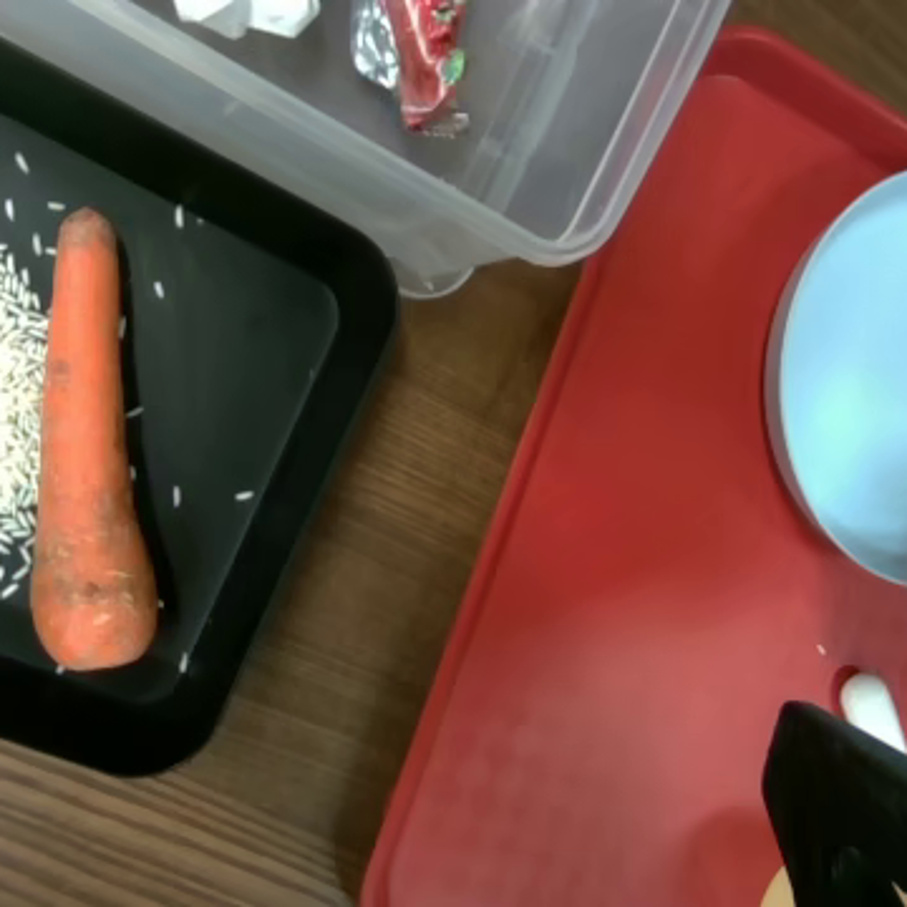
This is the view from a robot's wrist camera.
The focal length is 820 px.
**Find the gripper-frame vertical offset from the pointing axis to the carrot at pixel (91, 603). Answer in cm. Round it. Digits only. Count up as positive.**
-8

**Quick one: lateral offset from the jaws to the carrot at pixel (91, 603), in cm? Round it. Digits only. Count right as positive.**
-9

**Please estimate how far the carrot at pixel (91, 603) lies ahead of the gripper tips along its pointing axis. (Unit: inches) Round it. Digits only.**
5

